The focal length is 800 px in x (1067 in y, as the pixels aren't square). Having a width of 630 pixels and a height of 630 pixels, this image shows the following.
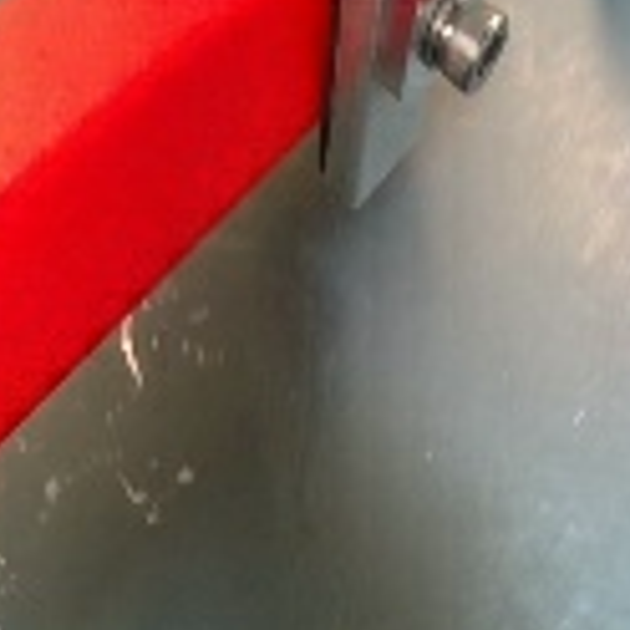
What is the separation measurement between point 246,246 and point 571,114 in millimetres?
86

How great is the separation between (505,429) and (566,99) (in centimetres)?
7.2

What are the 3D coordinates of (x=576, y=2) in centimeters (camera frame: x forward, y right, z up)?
(21.7, 7.1, 6.4)

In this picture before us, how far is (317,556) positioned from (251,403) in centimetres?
2.7

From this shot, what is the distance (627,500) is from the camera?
167 mm

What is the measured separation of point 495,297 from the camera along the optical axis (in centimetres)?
18.2

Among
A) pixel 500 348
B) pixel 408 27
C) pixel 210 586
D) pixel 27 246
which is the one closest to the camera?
pixel 27 246

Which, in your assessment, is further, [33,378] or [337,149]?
[337,149]

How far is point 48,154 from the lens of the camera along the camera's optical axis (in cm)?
10.2

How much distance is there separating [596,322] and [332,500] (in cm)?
6.7

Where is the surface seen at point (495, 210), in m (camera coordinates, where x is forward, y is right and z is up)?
(0.191, 0.042, 0.019)

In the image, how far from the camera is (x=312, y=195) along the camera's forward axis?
0.19 meters

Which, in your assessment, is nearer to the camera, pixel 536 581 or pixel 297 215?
pixel 536 581

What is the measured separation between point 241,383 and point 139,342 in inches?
0.92

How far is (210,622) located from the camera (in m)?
0.15

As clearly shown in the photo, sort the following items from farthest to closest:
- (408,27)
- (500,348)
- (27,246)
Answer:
1. (500,348)
2. (408,27)
3. (27,246)

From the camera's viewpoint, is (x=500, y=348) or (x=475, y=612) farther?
(x=500, y=348)

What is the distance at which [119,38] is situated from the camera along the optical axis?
0.368 ft

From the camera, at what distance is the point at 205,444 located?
164 mm

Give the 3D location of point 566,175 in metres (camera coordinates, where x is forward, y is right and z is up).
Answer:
(0.196, 0.060, 0.026)

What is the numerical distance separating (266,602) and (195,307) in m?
0.05

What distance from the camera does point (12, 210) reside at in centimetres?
9.9

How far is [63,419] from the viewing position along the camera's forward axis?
16.4 centimetres
